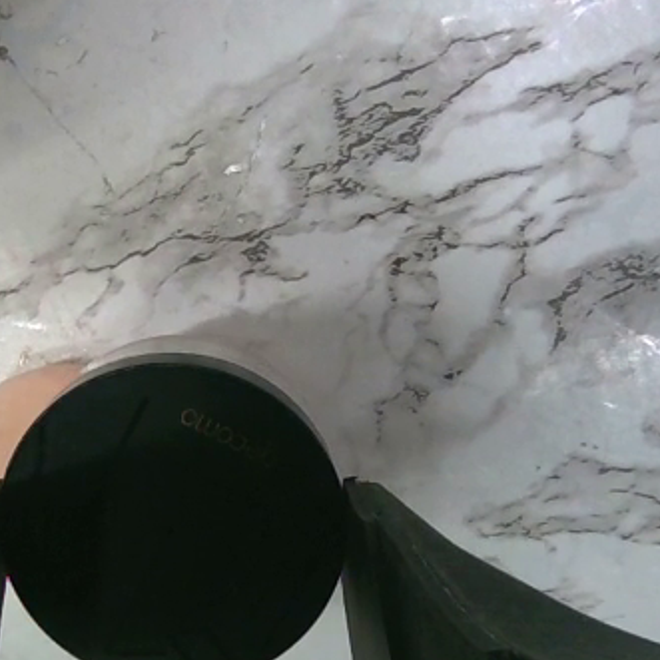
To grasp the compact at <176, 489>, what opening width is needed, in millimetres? roughly 60 mm
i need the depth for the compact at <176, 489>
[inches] Close to 5.3 in.
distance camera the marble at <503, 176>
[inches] About 6.1 in.
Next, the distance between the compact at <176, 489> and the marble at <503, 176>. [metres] They're about 0.089 m apart.
